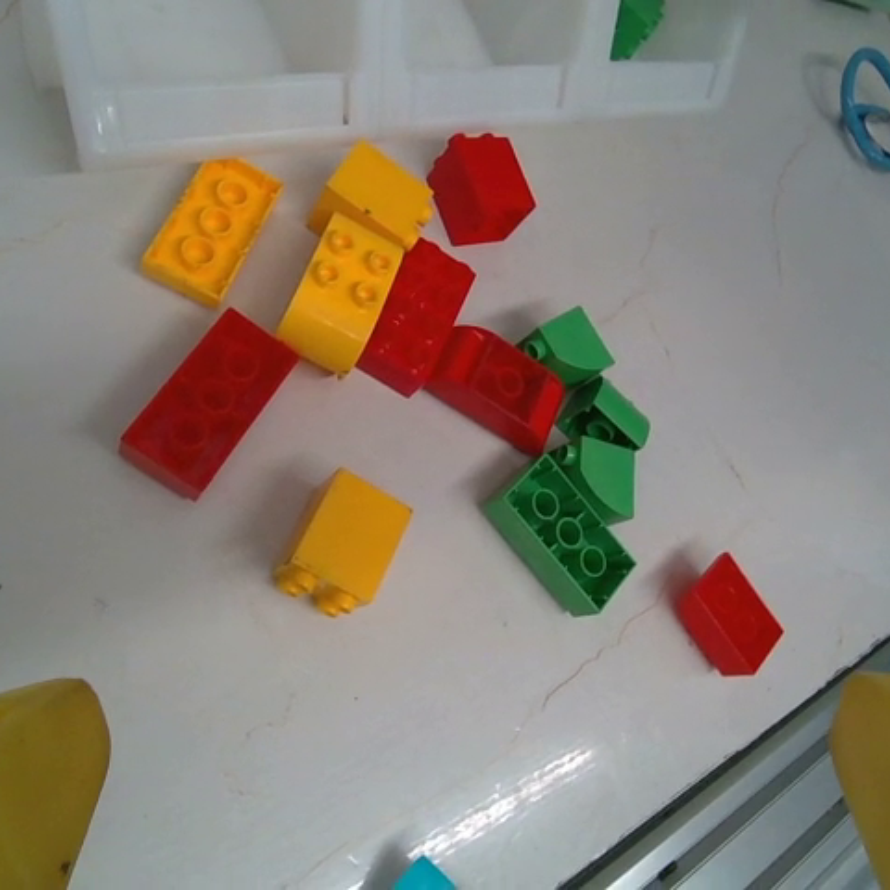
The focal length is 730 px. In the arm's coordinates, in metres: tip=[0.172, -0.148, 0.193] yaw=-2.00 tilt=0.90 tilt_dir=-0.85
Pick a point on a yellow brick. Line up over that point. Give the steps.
Yellow brick: pixel (369, 190)
Going straight down, the gripper lands at: (223, 712)
Gap right in the image: about 0.032 m
Gap up in the image: about 0.201 m
Image right, in the arm's axes = (cos(yaw), sin(yaw)) = (cos(-2.00), sin(-2.00)) = (-0.416, -0.909)
Image up, in the arm's axes = (-sin(yaw), cos(yaw)) = (0.909, -0.416)
Move = gap right * image right + gap up * image up = 0.032 * (-0.416, -0.909) + 0.201 * (0.909, -0.416) = (0.169, -0.113) m
Target = tip + move = (0.172, -0.148) + (0.169, -0.113) = (0.341, -0.261) m
Distance to move = sqrt(0.169^2 + (-0.113)^2) = 0.203 m
Lined up before moving (within 0.02 m)? 0.203 >= 0.02, so no
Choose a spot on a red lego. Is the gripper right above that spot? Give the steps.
Red lego: pixel (180, 440)
Going straight down, the gripper lands at: (223, 712)
Gap right in the image: about -0.027 m
Gap up in the image: about 0.087 m
Image right, in the arm's axes = (cos(yaw), sin(yaw)) = (cos(-2.00), sin(-2.00)) = (-0.416, -0.909)
Image up, in the arm's axes = (-sin(yaw), cos(yaw)) = (0.909, -0.416)
Move = gap right * image right + gap up * image up = -0.027 * (-0.416, -0.909) + 0.087 * (0.909, -0.416) = (0.090, -0.012) m
Target = tip + move = (0.172, -0.148) + (0.090, -0.012) = (0.262, -0.160) m
Distance to move = sqrt(0.090^2 + (-0.012)^2) = 0.091 m
Lined up (within 0.02 m)? 0.091 >= 0.02, so no
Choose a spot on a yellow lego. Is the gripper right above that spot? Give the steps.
Yellow lego: pixel (197, 254)
Going straight down, the gripper lands at: (223, 712)
Gap right in the image: about -0.028 m
Gap up in the image: about 0.167 m
Image right, in the arm's axes = (cos(yaw), sin(yaw)) = (cos(-2.00), sin(-2.00)) = (-0.416, -0.909)
Image up, in the arm's axes = (-sin(yaw), cos(yaw)) = (0.909, -0.416)
Move = gap right * image right + gap up * image up = -0.028 * (-0.416, -0.909) + 0.167 * (0.909, -0.416) = (0.163, -0.044) m
Target = tip + move = (0.172, -0.148) + (0.163, -0.044) = (0.335, -0.192) m
Distance to move = sqrt(0.163^2 + (-0.044)^2) = 0.169 m
Lined up (within 0.02 m)? 0.169 >= 0.02, so no
